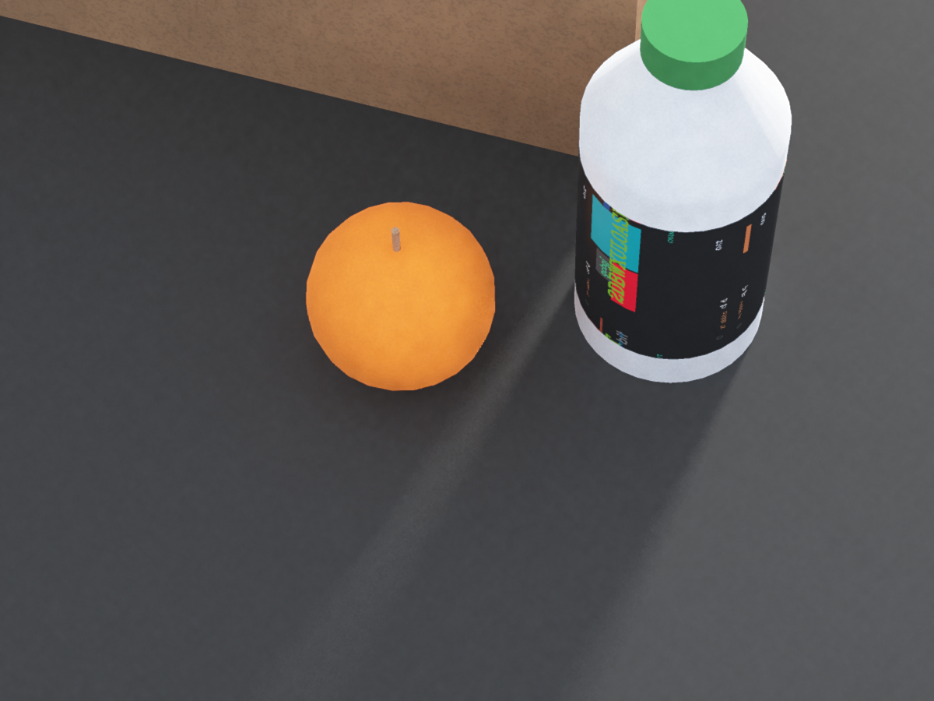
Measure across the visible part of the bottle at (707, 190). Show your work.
True span ≈ 6.1 cm
Endpoints: (577, 185), (780, 194)
Span in the image = √((780 - 577)² + (194 - 185)²) = 203 px
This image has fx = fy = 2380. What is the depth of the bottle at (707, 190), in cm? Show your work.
Distance from the camera = focal length · true span / span in the image = 2380 · 6.1 / 203 = 71.5 cm
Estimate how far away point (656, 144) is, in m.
0.688
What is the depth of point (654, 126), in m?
0.686
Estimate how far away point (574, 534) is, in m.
0.756
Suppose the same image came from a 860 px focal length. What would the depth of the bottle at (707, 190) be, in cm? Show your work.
Distance from the camera = focal length · true span / span in the image = 860 · 6.1 / 203 = 25.8 cm
